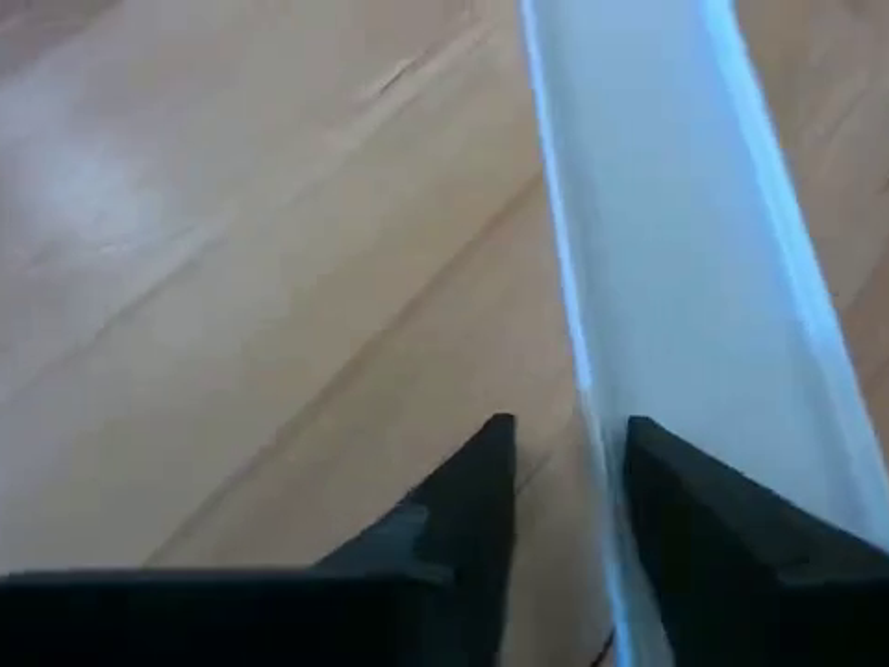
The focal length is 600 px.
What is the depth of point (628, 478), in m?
0.101
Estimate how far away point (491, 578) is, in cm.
7.4
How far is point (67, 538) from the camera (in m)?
0.113
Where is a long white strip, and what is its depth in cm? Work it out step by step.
Location: (701, 312)
Edges: (573, 335), (828, 297)
Size in pixels = √((828 − 573)² + (335 − 297)²) = 258 px
Actual size ≈ 5.5 cm
Distance = focal length × actual size / size in pixels = 600 × 5.5 / 258 = 12.8 cm
